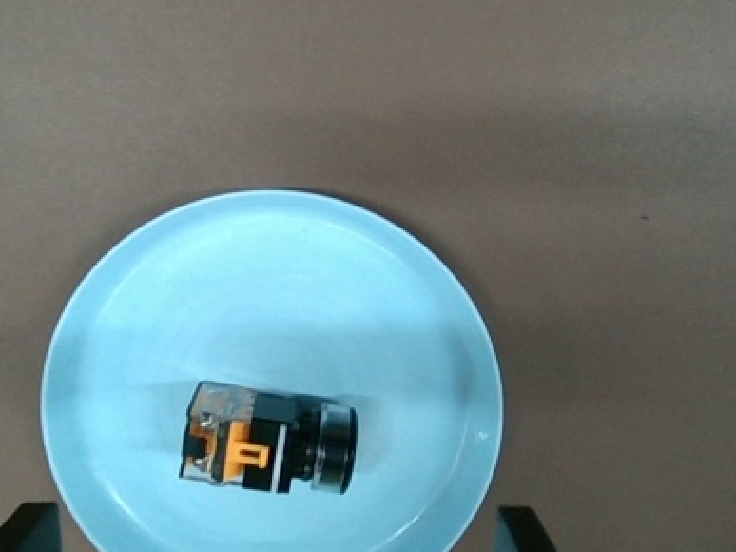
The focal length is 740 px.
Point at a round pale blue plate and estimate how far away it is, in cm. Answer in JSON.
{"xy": [286, 292], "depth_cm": 30.2}
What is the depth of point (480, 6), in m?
0.286
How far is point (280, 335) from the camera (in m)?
0.306
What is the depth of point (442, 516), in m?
0.311
